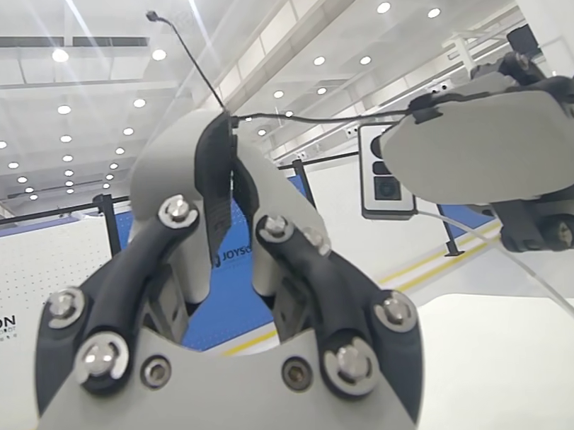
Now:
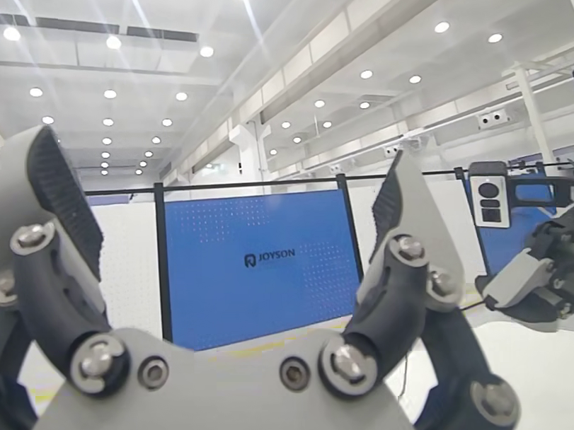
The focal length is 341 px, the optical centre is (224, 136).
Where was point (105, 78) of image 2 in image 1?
[56, 94]
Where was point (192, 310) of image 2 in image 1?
hidden
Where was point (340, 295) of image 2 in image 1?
hidden
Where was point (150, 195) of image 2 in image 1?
[102, 208]
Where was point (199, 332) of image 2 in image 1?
hidden
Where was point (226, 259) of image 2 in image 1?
hidden
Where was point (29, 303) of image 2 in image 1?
on the gripper
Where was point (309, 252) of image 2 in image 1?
hidden
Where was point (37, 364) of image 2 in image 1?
out of view
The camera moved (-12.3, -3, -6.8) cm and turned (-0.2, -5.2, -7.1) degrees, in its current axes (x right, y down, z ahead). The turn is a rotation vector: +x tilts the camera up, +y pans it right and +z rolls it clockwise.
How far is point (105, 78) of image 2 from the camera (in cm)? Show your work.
Match in image 1: (56, 94)
Lens distortion: small
Corrected for the turn = (56, 94) rotated by (0.2, 5.2, 7.1) degrees = (99, 77)
Shift in x = 99 - 105 = -6 px, too small to triangulate
Estimated depth ≈ 766.5 cm
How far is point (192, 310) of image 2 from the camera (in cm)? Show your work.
Match in image 1: hidden, so can't triangulate
Estimated depth ≈ 204.3 cm
